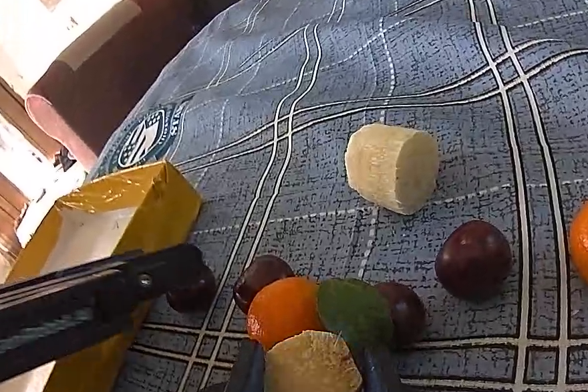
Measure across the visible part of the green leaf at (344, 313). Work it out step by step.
True size ≈ 2.3 cm
Endpoints: (319, 313), (389, 313)
Size in pixels = 389 - 319 = 70 px
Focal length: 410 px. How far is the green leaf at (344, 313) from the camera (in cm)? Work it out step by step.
Depth = focal length × true size / size in pixels = 410 × 2.3 / 70 = 13.5 cm
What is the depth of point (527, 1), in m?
0.218
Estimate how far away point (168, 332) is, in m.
0.220
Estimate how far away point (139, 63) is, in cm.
137.5
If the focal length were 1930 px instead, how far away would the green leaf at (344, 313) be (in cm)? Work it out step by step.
Depth = focal length × true size / size in pixels = 1930 × 2.3 / 70 = 63.4 cm
